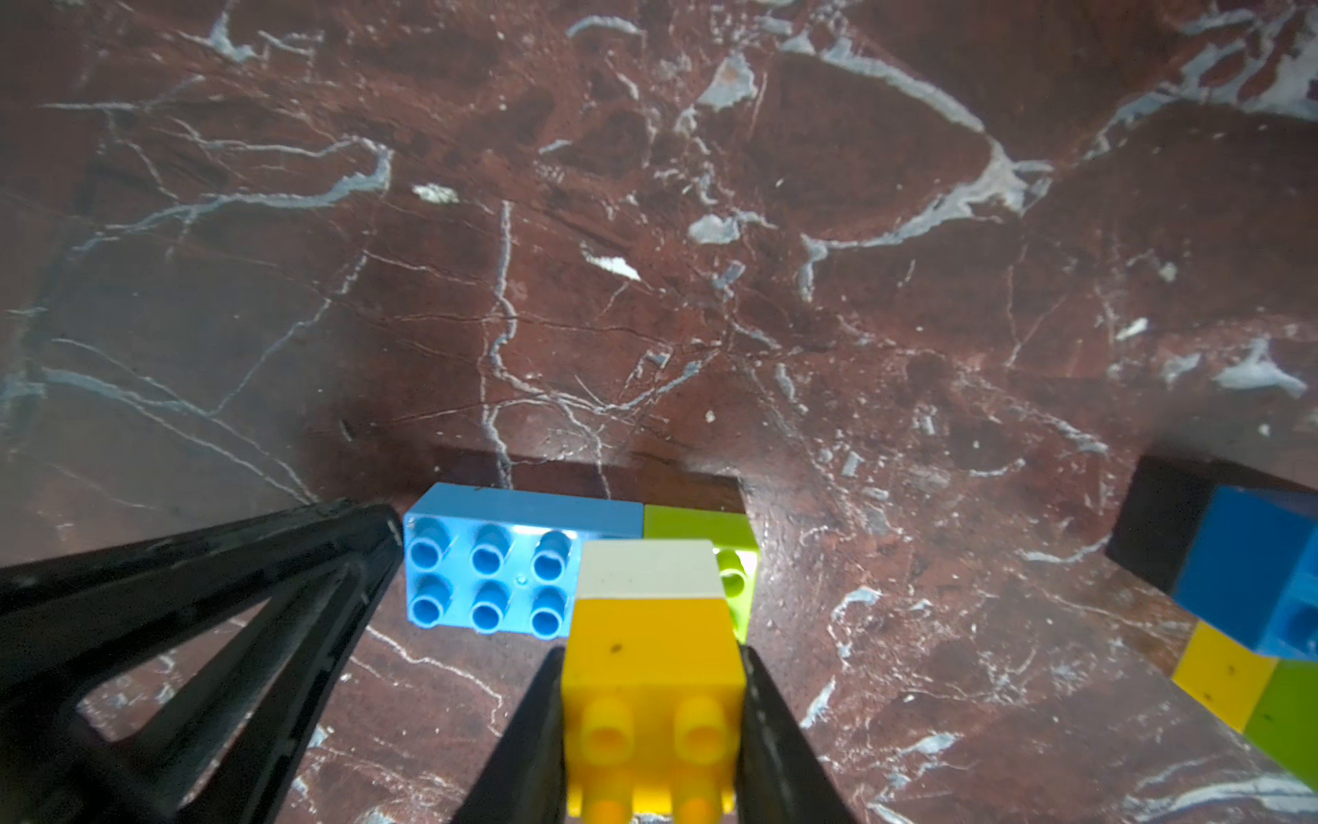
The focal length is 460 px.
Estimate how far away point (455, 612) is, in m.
0.126
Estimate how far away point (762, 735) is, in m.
0.070
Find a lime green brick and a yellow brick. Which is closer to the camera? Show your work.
Lime green brick: at (670, 522), depth ≈ 13.2 cm
Yellow brick: at (652, 667), depth ≈ 8.1 cm
Compare the depths: 8.1 < 13.2
Closer to the camera: yellow brick
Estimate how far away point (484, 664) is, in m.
0.156
